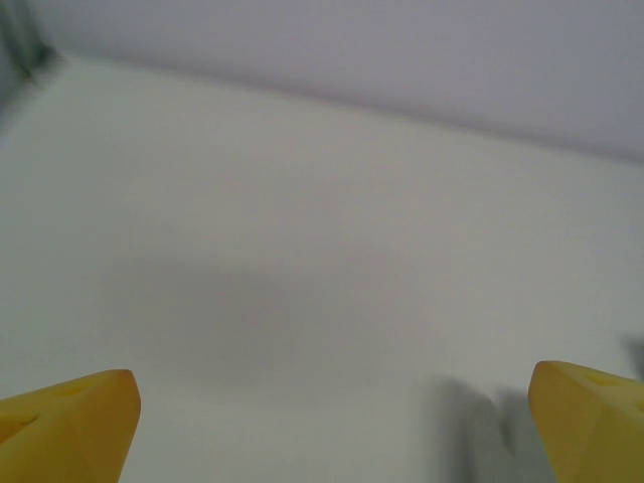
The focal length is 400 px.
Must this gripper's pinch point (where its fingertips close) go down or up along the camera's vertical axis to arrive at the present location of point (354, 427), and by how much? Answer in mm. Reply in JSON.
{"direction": "down", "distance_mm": 85}

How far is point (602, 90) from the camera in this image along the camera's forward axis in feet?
1.562

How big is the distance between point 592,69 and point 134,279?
1.768ft

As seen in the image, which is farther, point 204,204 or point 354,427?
point 204,204

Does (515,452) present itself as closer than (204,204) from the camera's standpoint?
Yes

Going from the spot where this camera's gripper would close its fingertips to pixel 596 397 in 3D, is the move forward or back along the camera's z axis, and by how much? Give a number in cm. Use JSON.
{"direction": "back", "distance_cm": 2.2}

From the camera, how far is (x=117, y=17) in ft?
1.454

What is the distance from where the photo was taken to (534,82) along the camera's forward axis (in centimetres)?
47.6

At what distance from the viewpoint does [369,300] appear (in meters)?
0.314

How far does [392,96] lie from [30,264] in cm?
42.4

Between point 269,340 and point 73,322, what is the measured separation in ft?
0.423

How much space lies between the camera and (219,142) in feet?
1.276

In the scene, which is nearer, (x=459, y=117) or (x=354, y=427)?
(x=354, y=427)

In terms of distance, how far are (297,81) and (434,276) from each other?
0.991ft

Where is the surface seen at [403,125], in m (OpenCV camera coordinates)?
(0.100, -0.139, 0.472)

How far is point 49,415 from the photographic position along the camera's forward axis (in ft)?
0.230

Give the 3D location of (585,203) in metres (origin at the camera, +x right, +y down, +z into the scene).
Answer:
(0.307, -0.044, 0.451)

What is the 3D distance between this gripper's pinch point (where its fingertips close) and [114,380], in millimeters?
48

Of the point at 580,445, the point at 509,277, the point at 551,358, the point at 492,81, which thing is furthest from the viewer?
the point at 492,81

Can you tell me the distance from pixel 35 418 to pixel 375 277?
27.7 centimetres

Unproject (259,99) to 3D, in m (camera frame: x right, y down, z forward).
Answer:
(-0.068, -0.161, 0.445)

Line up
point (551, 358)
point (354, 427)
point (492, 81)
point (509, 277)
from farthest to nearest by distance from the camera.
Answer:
point (492, 81) → point (509, 277) → point (551, 358) → point (354, 427)

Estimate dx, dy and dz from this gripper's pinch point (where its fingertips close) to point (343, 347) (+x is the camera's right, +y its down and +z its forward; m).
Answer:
(0.016, 0.042, 0.192)

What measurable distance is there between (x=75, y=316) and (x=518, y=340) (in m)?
0.331

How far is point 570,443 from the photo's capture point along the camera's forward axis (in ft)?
0.256

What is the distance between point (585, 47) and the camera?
1.452ft

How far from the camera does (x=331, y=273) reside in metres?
0.323
